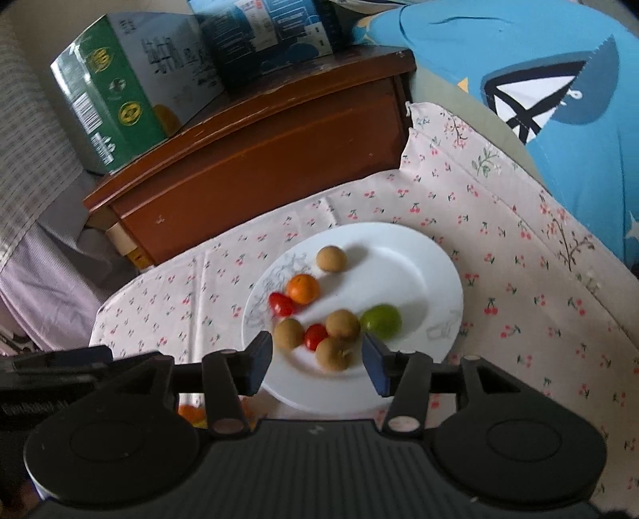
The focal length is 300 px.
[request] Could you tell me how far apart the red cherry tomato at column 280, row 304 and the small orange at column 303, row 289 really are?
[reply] 2.6 cm or so.
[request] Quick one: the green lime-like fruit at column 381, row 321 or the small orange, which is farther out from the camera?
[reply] I think the small orange.
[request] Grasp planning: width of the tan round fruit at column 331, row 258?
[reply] I'd estimate 3.1 cm.
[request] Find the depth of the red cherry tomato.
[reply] Somewhere near 27.9 cm.
